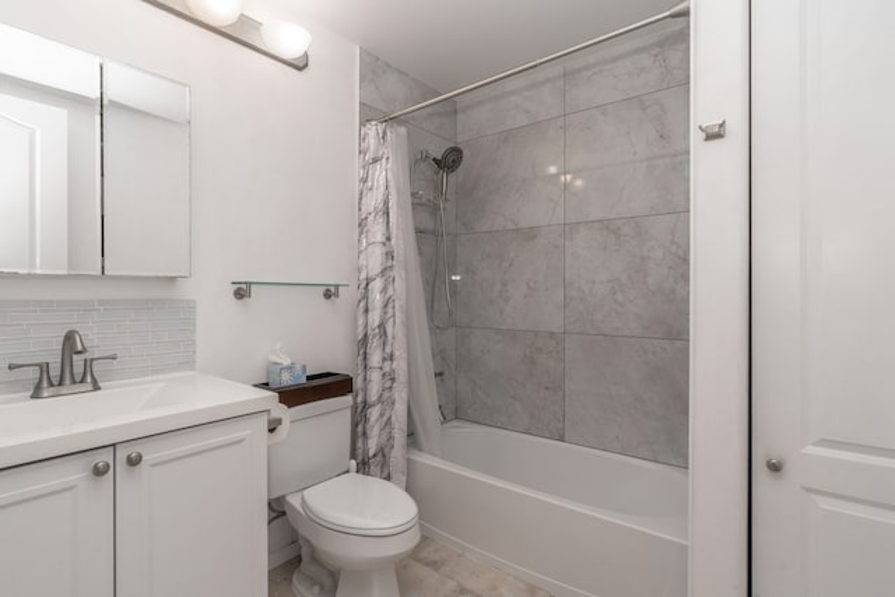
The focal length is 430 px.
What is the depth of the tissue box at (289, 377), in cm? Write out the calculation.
Opposite edges: (267, 376), (306, 375)
Real span ≈ 16.5 cm
Span in the image = √((306 - 267)² + (376 - 375)²) = 39 px
Distance = focal length · real span / span in the image = 430 · 16.5 / 39 = 181.9 cm
